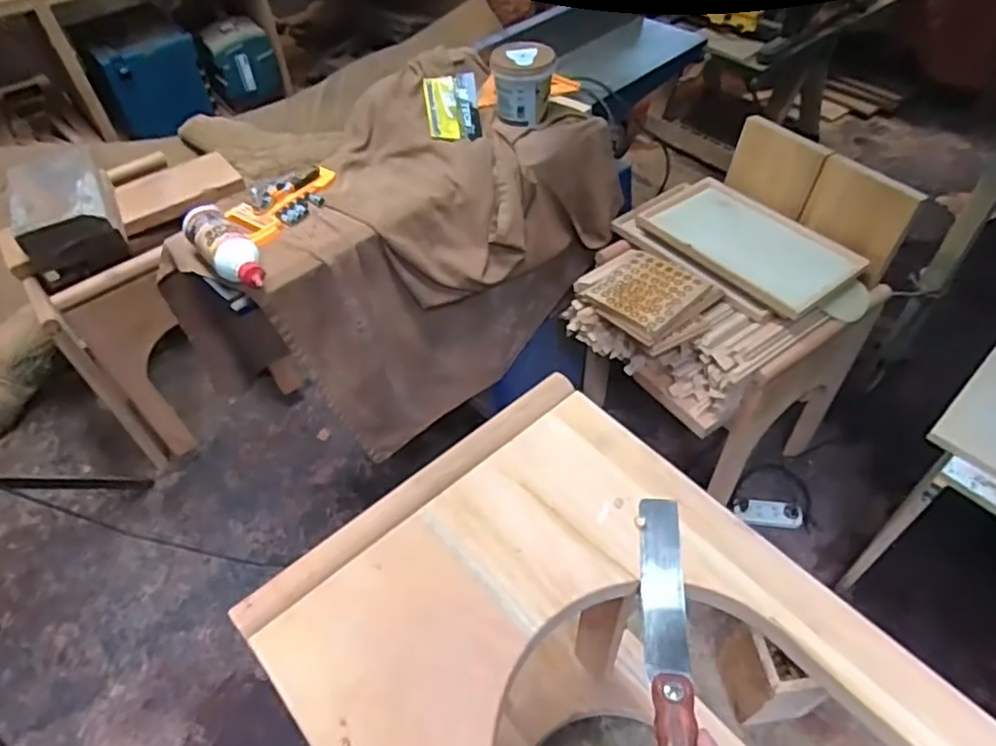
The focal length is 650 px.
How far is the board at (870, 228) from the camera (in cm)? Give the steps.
Edges: (920, 192), (869, 288)
True size ≈ 22.0 cm
Size in the image = √((920 - 869)² + (288 - 192)²) = 109 px
Distance = focal length · true size / size in the image = 650 · 22.0 / 109 = 131.2 cm
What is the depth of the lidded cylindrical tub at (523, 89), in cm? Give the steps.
Edges: (523, 41), (523, 126)
True size ≈ 17.3 cm
Size in the image = 126 - 41 = 85 px
Distance = focal length · true size / size in the image = 650 · 17.3 / 85 = 132.3 cm
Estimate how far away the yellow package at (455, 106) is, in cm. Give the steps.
Edges: (452, 75), (452, 141)
True size ≈ 13.2 cm
Size in the image = 141 - 75 = 66 px
Distance = focal length · true size / size in the image = 650 · 13.2 / 66 = 130.0 cm
